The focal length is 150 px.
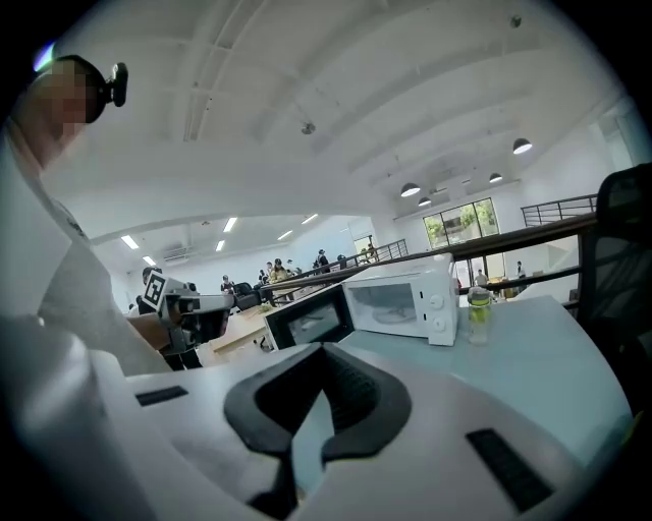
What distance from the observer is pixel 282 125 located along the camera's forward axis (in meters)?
2.11

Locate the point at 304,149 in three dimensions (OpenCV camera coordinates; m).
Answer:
(-0.453, -2.490, 2.869)

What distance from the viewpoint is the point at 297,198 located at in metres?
2.82

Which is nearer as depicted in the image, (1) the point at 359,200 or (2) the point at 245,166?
(2) the point at 245,166

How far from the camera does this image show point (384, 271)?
60.1 cm

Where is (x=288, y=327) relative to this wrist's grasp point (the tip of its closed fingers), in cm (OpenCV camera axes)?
(-11.6, 16.2, 38.8)

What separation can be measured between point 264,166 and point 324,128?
1.42m

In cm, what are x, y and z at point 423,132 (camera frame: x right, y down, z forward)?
(242.4, -324.4, 272.7)

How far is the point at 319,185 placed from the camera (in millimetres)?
3261

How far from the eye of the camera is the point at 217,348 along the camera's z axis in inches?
34.33

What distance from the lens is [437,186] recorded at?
15.744 ft

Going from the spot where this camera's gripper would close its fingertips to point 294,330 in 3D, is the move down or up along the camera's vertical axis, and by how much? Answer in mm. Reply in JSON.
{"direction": "down", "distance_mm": 178}

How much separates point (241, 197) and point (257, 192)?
28.9 cm

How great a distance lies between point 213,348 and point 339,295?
3.331 ft

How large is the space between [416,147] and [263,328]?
5.23 metres

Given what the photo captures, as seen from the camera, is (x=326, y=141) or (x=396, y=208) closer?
(x=326, y=141)

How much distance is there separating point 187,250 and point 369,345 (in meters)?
6.87

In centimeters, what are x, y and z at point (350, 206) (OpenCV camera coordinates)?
(70.1, -156.8, 399.1)

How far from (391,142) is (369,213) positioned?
2118 mm

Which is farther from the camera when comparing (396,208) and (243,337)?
(396,208)

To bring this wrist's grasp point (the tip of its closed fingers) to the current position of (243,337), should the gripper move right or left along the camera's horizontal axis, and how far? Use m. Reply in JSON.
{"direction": "left", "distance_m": 0.598}

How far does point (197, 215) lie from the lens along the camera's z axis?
1585 millimetres

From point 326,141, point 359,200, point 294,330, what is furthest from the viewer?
point 359,200

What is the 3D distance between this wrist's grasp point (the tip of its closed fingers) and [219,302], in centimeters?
23.3

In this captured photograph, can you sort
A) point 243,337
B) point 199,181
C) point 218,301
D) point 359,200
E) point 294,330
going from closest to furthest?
point 218,301 < point 294,330 < point 243,337 < point 199,181 < point 359,200

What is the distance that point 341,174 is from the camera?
389.2cm

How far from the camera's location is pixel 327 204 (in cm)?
337.3
